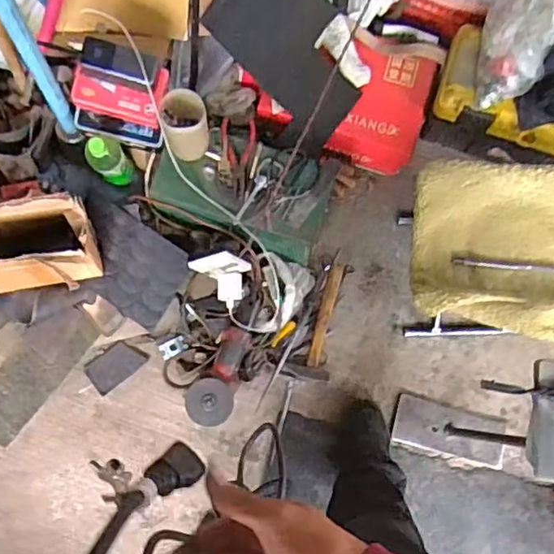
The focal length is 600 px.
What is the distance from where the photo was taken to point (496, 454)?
1.179m

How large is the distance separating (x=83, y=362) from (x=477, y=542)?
0.868 meters

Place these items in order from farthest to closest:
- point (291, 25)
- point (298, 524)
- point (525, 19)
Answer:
point (291, 25), point (525, 19), point (298, 524)

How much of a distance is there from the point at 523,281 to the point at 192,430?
2.165ft

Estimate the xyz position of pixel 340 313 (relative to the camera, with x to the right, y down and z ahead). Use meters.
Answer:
(0.132, 0.080, 1.225)

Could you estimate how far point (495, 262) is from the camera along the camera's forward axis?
3.356 feet

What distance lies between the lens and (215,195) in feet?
3.607

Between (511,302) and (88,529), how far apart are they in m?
0.879

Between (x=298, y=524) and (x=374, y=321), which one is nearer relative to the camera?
(x=298, y=524)

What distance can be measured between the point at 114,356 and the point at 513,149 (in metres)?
0.864

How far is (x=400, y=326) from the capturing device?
123.6 centimetres

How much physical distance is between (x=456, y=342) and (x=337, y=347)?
0.833 ft

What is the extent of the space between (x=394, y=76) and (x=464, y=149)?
0.193 m

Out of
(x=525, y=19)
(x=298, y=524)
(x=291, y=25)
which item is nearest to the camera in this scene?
(x=298, y=524)

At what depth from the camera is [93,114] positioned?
42.16 inches

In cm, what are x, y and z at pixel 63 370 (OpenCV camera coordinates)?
(-40.9, 18.5, 113.5)

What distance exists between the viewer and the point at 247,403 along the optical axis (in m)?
1.181

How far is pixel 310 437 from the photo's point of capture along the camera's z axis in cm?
117.3

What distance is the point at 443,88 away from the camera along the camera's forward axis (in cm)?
115.5

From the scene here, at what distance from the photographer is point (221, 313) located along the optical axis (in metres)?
1.171

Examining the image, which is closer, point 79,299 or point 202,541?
point 202,541

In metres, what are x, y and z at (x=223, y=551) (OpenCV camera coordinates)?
(-0.036, 0.188, 0.384)
